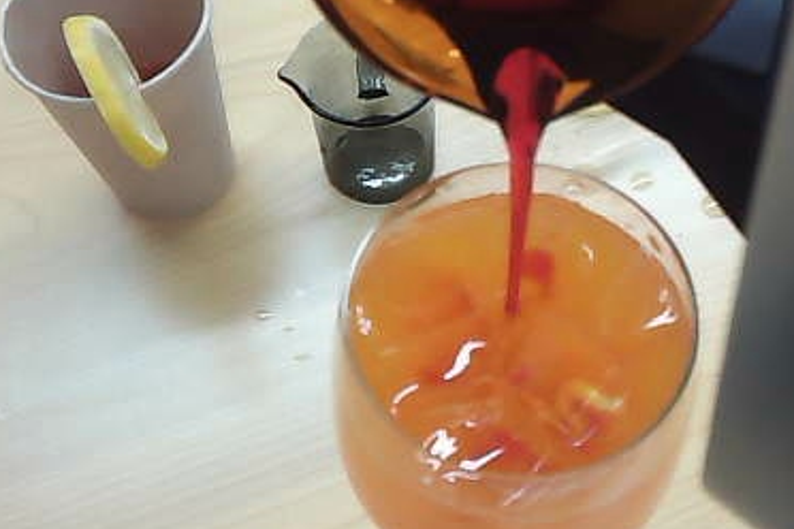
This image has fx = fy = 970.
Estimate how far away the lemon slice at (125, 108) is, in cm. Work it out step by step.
Actual span ≈ 5.1 cm
Endpoints: (81, 16), (153, 168)
Span in the image = √((153 − 81)² + (168 − 16)²) = 168 px
Depth = focal length × actual span / span in the image = 970 × 5.1 / 168 = 29.4 cm
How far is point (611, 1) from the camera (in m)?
0.14
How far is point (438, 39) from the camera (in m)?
0.13
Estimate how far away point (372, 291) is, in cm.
17.3
